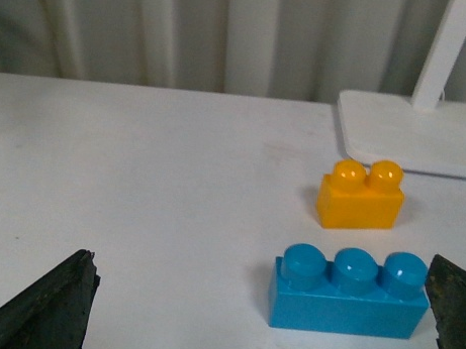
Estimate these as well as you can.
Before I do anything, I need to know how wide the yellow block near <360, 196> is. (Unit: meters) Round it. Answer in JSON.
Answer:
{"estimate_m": 0.07}
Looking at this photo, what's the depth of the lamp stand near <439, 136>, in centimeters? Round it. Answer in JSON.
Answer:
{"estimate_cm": 47}
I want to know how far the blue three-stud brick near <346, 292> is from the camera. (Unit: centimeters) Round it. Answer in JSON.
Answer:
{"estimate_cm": 25}
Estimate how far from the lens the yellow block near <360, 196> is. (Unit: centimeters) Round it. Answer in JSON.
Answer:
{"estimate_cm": 34}
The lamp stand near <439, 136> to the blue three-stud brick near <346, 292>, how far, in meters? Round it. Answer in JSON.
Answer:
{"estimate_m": 0.32}
